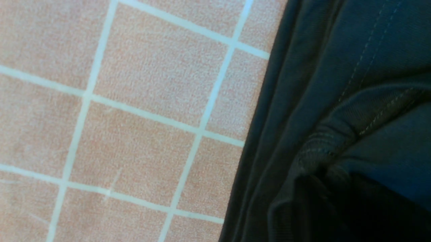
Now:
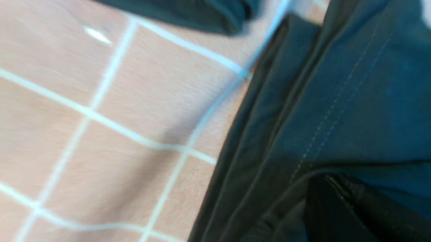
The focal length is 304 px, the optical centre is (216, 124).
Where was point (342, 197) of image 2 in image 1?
on the gripper
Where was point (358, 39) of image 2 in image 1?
out of view
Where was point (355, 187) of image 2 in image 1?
on the gripper
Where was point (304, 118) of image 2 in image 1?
out of view
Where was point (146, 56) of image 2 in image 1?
out of view
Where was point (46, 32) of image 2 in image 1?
out of view
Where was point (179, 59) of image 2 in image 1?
out of view
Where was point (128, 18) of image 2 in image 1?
out of view
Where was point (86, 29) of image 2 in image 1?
out of view
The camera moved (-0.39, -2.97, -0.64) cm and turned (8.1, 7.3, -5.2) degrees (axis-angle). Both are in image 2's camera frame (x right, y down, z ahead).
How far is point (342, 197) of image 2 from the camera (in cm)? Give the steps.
Same point in image 1: it moves with the camera, so can't triangulate
Depth ~ 9.9 cm
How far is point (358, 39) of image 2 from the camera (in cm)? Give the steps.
Same point in image 1: out of view, so can't triangulate
Depth ~ 11.8 cm
